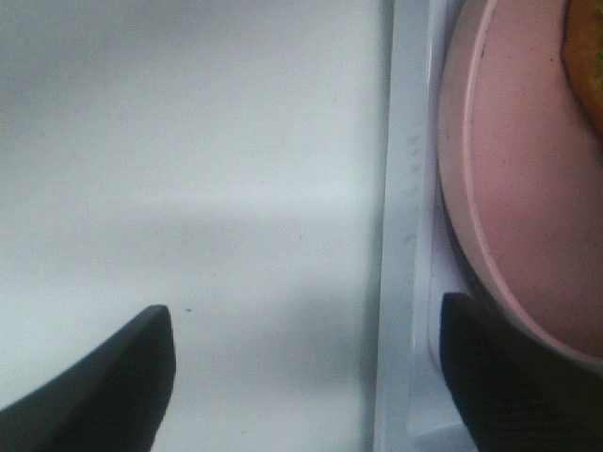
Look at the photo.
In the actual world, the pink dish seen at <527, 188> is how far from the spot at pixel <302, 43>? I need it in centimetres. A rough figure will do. Around 12 centimetres.
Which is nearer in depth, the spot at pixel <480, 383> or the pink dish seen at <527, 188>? The spot at pixel <480, 383> is nearer the lens.
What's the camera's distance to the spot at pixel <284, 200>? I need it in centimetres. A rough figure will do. The depth is 22 centimetres.
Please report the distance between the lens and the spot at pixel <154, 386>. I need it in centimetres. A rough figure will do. About 10 centimetres.
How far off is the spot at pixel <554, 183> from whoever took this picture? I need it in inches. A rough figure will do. 8 inches or so.
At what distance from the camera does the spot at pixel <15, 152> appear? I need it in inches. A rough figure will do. I'd say 7 inches.
